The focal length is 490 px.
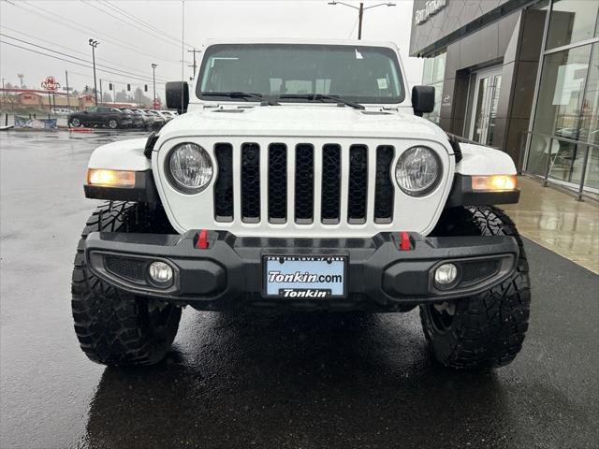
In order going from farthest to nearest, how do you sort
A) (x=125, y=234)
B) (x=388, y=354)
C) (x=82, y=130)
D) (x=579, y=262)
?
(x=82, y=130), (x=579, y=262), (x=388, y=354), (x=125, y=234)

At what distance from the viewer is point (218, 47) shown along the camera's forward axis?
387 cm

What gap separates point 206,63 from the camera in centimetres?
384

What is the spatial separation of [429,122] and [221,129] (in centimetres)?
126

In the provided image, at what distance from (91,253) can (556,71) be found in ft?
39.6

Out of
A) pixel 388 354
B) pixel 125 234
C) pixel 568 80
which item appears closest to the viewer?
pixel 125 234

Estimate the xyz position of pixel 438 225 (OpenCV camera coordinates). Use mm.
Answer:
(764, 8, 2689)

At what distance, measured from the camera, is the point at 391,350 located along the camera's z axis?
316 cm

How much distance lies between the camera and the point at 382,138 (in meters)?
2.27

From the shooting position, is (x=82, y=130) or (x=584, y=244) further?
(x=82, y=130)

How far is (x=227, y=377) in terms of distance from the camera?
2.80 m

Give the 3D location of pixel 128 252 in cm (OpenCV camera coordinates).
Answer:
(-76, 12, 216)

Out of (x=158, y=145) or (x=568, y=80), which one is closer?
(x=158, y=145)

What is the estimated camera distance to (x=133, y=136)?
83.0ft

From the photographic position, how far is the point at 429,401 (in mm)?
2596

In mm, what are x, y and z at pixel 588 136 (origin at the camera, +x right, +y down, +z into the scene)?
(5886, -1803, 9969)

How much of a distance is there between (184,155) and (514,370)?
2.28 meters

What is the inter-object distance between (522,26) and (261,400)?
12194 mm

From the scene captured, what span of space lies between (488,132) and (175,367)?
14.6m

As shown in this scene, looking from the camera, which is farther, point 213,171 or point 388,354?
point 388,354

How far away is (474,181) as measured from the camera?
2377 millimetres

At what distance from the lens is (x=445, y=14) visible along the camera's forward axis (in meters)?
17.2

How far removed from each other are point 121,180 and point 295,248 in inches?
36.4
